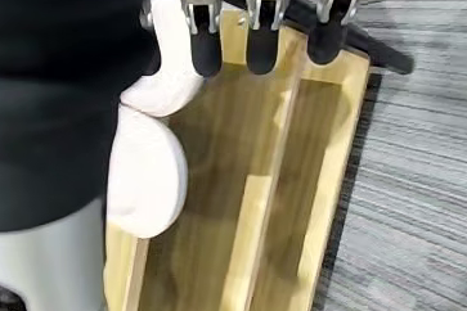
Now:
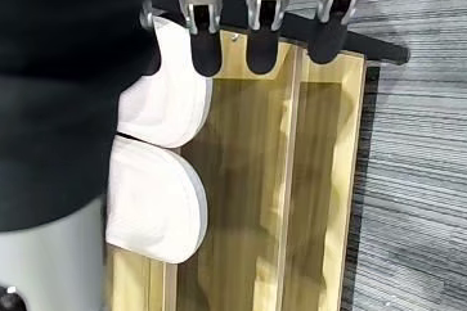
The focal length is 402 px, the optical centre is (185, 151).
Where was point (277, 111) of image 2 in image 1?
[272, 102]
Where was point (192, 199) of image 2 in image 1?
[171, 172]
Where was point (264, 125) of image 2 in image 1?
[257, 116]
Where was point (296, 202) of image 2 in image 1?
[280, 199]
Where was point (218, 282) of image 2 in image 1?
[190, 270]
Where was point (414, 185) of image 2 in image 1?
[401, 198]
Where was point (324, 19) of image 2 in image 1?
on the gripper
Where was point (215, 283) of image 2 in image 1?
[187, 271]
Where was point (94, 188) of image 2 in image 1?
on the gripper
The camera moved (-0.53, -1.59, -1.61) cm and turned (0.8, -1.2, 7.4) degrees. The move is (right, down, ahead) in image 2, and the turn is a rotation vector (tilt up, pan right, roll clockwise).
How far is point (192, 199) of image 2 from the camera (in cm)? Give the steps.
In image 1: (171, 172)
Lens distortion: small
Without the rotation = (171, 172) rotated by (-0.8, 1.2, -7.4) degrees = (183, 179)
Shift in y = 179 - 199 = -20 px
Pixels from centre = 179 - 151 = 28 px
Depth = (focal length * move down - pixels from centre * move ahead) / shift = (402 * (-1.59) - 28 * (-1.61)) / (-20) = (-639.18 - (-45.08)) / (-20) = -594.1 / (-20) = 29.7 cm
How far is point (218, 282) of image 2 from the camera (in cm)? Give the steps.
In image 1: (190, 270)
Lens distortion: small
Without the rotation = (190, 270) rotated by (-0.8, 1.2, -7.4) degrees = (214, 274)
Shift in y = 274 - 282 = -8 px, too small to triangulate
Depth ~ 53.9 cm
